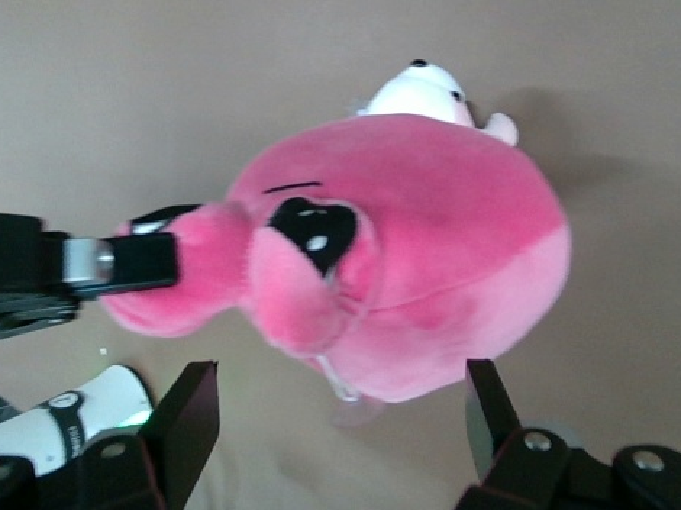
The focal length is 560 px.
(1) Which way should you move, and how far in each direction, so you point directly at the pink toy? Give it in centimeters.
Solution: right 1.6 / up 3.3
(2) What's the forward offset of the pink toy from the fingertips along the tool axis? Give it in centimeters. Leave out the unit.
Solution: 2.8
